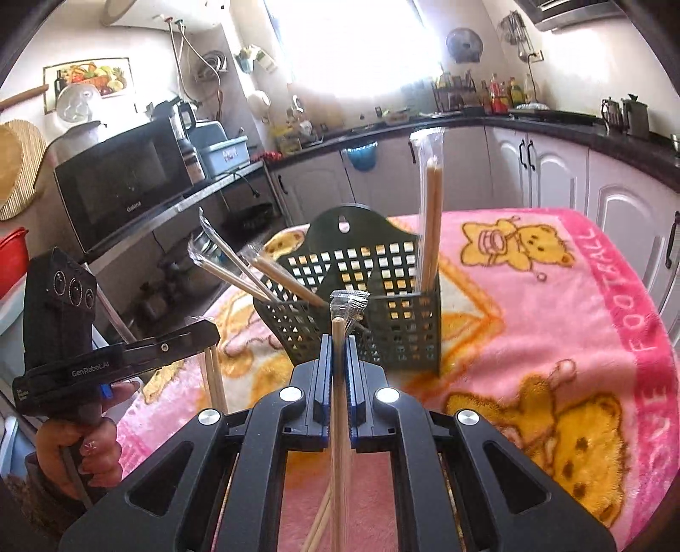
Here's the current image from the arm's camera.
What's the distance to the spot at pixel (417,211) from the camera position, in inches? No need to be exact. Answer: About 56 in.
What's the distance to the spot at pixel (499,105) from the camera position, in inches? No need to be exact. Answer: About 43 in.
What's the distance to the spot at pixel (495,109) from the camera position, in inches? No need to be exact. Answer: About 45 in.
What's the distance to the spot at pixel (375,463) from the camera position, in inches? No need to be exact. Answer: About 7 in.
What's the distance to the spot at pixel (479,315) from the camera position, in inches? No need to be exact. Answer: About 11 in.
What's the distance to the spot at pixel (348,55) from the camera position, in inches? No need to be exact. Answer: About 55 in.
